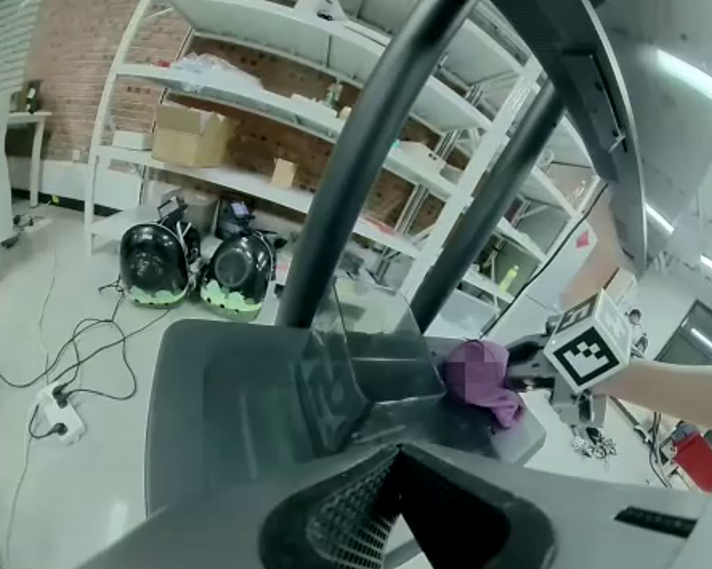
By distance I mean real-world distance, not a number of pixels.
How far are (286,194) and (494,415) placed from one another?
1.267 metres

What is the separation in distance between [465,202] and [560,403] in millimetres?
1349

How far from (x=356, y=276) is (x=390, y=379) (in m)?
1.664

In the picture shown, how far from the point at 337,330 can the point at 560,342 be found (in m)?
0.216

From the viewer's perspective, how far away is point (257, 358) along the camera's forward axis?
0.211 meters

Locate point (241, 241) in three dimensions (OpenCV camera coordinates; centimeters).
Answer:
(-52.6, -20.7, 110.2)

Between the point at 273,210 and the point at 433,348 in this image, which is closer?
the point at 433,348

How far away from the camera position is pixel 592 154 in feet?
0.765

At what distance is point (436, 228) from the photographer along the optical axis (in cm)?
137.9

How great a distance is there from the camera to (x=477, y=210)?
0.319 meters

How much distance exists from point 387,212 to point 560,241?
1.424 m

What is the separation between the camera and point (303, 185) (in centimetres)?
180.5

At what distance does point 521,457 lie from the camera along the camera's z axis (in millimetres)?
210

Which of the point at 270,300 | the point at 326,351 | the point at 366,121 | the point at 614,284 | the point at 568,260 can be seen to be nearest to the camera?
the point at 326,351

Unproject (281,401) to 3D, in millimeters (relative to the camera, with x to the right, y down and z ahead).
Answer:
(-64, 93, 182)

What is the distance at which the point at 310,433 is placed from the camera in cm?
16.2

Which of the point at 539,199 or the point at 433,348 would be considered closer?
the point at 433,348

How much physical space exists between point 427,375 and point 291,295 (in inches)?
7.01

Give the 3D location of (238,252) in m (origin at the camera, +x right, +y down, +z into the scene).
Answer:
(-0.530, -0.154, 1.078)

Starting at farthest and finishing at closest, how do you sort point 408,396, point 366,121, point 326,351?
1. point 366,121
2. point 326,351
3. point 408,396

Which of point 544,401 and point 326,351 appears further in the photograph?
point 544,401

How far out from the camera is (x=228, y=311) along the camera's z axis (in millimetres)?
1108

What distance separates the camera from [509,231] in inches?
56.06
